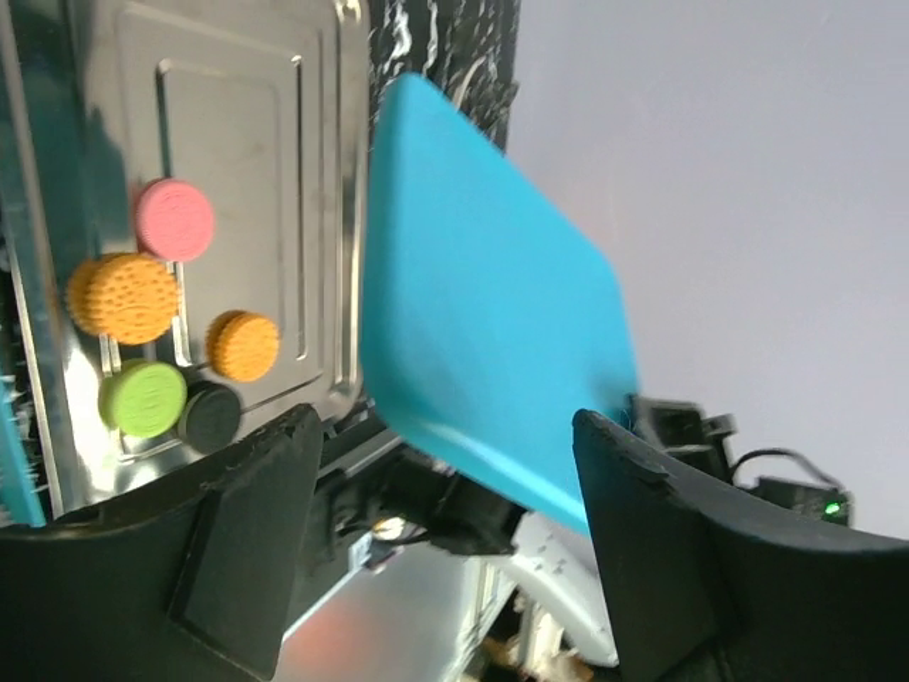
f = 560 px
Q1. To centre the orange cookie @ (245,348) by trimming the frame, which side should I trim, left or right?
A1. right

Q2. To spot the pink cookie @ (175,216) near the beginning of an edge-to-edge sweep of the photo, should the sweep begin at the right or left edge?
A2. left

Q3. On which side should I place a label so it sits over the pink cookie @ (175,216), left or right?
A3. left

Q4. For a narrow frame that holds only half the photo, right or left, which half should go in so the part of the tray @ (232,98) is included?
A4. left

